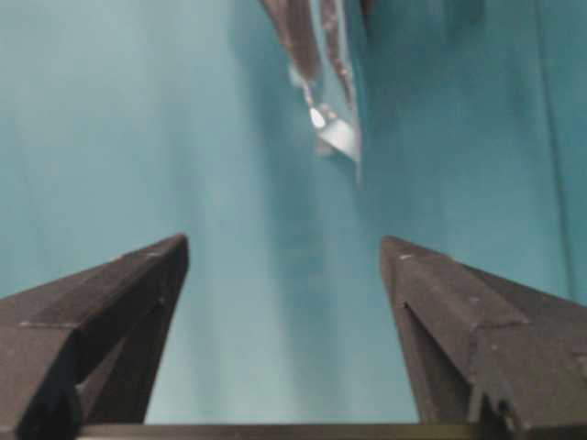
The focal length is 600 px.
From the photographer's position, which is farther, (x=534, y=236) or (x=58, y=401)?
(x=534, y=236)

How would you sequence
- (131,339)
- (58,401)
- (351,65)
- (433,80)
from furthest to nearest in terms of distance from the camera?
(433,80) → (351,65) → (131,339) → (58,401)

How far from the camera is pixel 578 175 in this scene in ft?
1.23

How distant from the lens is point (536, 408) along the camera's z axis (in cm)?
7.7

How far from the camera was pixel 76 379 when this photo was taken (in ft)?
0.31

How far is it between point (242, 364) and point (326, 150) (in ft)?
0.49

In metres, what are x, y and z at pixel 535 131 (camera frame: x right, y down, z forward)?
(0.153, -0.061, 0.373)

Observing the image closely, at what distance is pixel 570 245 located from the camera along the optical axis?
1.241ft

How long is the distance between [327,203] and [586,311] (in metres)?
0.29

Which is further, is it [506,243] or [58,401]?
[506,243]

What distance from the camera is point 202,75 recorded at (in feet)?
1.23

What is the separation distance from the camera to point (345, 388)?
0.39 meters

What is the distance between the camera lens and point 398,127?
375 millimetres

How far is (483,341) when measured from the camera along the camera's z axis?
3.55 inches

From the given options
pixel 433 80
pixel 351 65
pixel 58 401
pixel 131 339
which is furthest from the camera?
pixel 433 80

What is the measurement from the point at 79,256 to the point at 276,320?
0.444ft

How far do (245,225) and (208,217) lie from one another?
24 millimetres

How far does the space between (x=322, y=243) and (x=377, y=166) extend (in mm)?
60

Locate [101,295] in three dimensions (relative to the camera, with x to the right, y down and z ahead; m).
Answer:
(-0.034, 0.012, 0.106)

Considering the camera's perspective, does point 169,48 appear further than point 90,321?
Yes

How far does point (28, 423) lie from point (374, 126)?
32.1 centimetres

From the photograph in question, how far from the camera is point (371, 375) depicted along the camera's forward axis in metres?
0.39

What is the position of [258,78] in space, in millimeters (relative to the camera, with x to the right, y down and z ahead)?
(-20, -94, 375)
